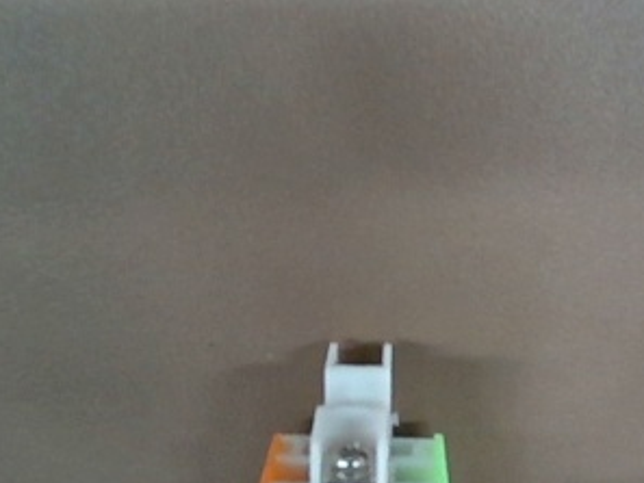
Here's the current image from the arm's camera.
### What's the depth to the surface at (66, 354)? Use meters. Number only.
0.15

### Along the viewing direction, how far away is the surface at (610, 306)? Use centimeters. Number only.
14

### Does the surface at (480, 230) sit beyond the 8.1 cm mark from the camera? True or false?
True.

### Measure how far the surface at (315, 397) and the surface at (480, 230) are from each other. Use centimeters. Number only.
4

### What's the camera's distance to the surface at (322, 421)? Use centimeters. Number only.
12

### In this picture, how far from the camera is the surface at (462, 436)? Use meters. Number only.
0.15

